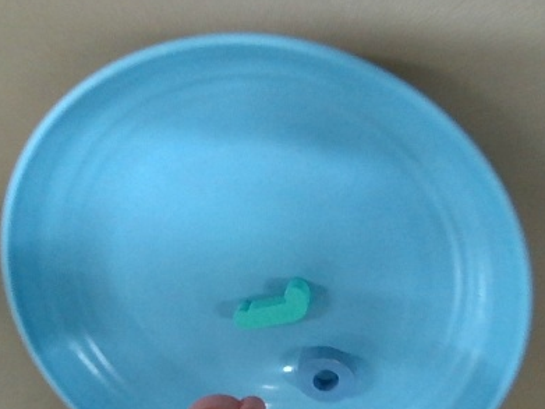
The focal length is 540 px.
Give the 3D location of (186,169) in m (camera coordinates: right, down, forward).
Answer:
(-0.032, -0.013, 0.203)

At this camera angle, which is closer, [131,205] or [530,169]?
[530,169]

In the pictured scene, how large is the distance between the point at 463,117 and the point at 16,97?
165 millimetres

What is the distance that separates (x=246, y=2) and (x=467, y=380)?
0.518ft

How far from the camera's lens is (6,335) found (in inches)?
9.94

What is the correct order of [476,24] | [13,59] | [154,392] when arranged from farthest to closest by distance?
1. [154,392]
2. [13,59]
3. [476,24]

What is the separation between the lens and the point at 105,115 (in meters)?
0.192

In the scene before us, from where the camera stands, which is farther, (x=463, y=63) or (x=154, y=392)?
(x=154, y=392)

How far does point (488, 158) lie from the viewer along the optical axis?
19.0 cm

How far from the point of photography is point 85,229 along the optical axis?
0.216 m

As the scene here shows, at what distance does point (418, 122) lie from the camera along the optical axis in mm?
173

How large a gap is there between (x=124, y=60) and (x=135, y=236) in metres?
0.075

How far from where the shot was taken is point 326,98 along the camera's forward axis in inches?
7.16

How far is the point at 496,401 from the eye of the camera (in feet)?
0.631

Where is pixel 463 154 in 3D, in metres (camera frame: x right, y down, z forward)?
(0.059, -0.015, 0.171)

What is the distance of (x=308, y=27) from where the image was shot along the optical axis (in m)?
0.184

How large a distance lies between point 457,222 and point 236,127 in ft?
0.275

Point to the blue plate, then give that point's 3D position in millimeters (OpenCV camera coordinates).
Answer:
(223,166), at (-18, -13, 201)
